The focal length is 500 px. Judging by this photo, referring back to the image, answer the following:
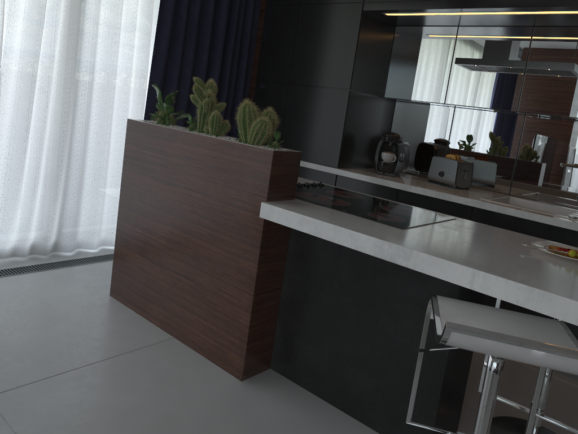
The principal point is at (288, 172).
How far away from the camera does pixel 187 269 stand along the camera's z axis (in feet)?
7.46

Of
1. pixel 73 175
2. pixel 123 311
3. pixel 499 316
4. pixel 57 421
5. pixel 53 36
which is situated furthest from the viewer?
pixel 73 175

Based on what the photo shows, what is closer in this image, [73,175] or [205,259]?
[205,259]

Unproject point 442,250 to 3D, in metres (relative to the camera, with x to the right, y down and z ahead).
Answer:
(0.49, 0.25, 1.57)

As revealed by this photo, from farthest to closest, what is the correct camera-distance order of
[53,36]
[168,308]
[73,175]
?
1. [73,175]
2. [53,36]
3. [168,308]

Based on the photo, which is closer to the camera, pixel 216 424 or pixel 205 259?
pixel 216 424

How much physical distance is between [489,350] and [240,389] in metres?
1.18

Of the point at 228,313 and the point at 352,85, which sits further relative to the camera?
the point at 352,85

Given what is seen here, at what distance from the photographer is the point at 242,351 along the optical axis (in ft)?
6.72

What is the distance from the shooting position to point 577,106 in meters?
3.03

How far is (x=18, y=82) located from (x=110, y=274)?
4.05 feet

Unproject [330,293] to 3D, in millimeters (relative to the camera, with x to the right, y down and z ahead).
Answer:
(165, 481, 1981)

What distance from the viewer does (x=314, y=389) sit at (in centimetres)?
203

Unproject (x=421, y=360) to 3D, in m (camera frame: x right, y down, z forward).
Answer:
(0.42, 0.60, 1.59)

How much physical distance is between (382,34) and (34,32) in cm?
232

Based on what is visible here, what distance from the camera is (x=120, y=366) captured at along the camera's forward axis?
204 cm

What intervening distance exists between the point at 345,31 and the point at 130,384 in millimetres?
2625

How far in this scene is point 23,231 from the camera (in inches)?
119

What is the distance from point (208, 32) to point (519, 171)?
2.41 meters

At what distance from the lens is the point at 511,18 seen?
10.1ft

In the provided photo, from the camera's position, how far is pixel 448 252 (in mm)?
1554

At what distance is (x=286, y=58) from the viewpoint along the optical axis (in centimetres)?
388

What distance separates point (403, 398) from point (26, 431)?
4.14 feet
